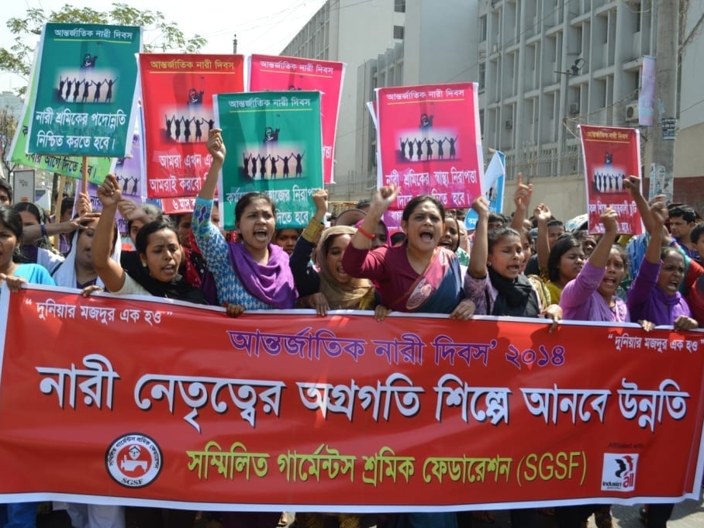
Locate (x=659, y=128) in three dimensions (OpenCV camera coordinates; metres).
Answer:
(3.74, -1.65, 9.43)

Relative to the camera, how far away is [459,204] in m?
5.71

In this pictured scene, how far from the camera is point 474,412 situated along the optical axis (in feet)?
12.8

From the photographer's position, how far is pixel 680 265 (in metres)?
4.38

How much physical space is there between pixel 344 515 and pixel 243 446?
666mm

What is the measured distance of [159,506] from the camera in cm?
353

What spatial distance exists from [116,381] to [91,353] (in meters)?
0.17

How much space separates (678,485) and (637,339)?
0.82 metres

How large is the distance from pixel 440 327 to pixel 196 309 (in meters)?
1.21

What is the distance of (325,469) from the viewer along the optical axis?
369 cm

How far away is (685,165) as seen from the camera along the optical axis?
16.8 metres

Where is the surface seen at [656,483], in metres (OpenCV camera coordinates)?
(1.62, 1.17, 4.13)

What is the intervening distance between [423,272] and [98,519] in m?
1.94

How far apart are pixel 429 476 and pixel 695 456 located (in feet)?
5.02

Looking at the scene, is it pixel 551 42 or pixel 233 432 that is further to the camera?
pixel 551 42

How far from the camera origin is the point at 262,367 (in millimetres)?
3706

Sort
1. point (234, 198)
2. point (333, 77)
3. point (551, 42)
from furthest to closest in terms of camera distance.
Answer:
point (551, 42) → point (333, 77) → point (234, 198)

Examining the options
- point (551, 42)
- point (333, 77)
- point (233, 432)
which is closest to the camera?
point (233, 432)

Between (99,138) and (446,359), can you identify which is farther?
(99,138)

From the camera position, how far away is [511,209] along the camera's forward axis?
95.5 feet

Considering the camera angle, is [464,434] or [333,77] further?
[333,77]

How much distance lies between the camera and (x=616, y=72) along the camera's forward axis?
25460 mm

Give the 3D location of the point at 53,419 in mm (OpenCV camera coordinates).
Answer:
(-1373, 716, 3496)
